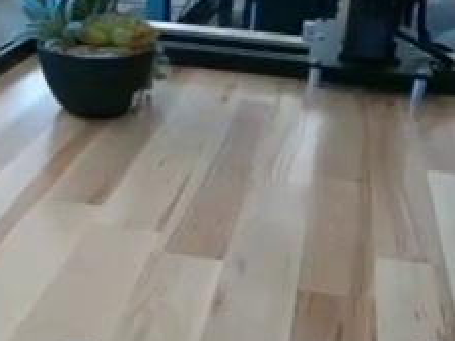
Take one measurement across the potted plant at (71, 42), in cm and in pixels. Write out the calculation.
Real span ≈ 8.5 cm
Edge pixels: (39, 57), (130, 16)
Apparent span = √((130 − 39)² + (57 − 16)²) = 100 px
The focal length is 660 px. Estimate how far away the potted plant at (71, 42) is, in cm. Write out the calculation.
Distance from the camera = focal length × real span / apparent span = 660 × 8.5 / 100 = 56.1 cm
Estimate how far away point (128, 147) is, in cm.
53.2
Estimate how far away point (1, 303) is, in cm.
34.9
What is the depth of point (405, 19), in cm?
67.8
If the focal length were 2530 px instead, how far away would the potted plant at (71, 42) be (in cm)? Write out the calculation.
Distance from the camera = focal length × real span / apparent span = 2530 × 8.5 / 100 = 215.1 cm
